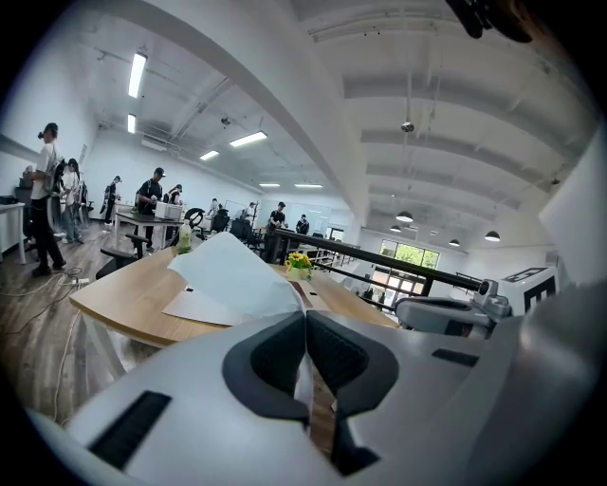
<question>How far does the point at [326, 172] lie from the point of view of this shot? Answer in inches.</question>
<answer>94.0 in.</answer>
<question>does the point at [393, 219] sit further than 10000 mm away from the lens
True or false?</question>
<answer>False.</answer>
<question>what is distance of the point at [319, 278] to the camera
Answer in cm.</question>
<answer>100.5 cm.</answer>
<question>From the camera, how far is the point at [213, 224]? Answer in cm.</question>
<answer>285.3 cm.</answer>
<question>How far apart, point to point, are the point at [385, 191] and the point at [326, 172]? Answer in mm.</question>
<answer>4280 mm.</answer>
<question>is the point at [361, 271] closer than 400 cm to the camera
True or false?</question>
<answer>False.</answer>
